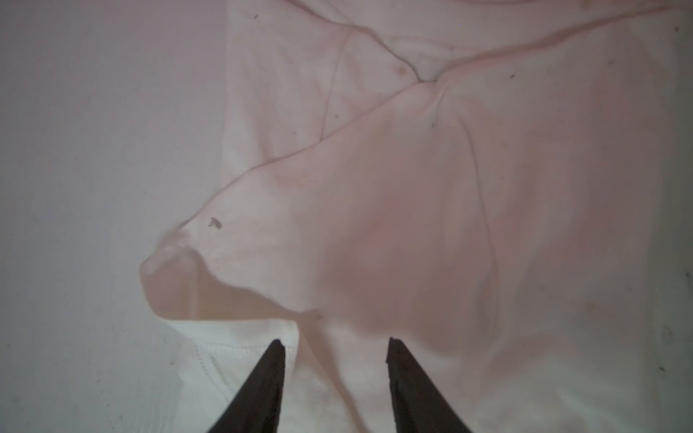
Prompt: pixel x=387, y=79 further from lens than pixel x=261, y=388
Response: Yes

Prompt: If I drew a straight line from pixel x=47, y=346 to pixel x=104, y=357, how long would it be?
Response: 4.3 centimetres

Prompt: What's the range from the camera to pixel x=405, y=52?
Response: 14.5 centimetres

